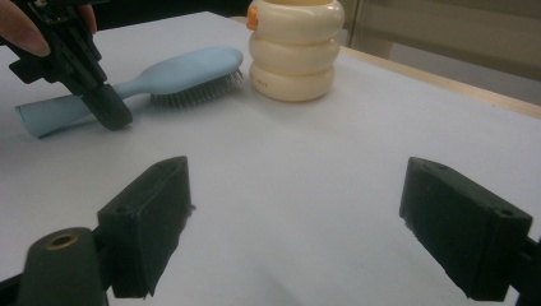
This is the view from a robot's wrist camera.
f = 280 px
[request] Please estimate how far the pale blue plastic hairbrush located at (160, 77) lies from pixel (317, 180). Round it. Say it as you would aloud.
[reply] Nineteen centimetres
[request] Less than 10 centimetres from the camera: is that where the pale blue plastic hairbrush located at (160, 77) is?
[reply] No
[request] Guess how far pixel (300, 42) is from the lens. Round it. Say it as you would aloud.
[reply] Twenty-eight centimetres
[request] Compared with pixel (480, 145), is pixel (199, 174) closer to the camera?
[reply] Yes
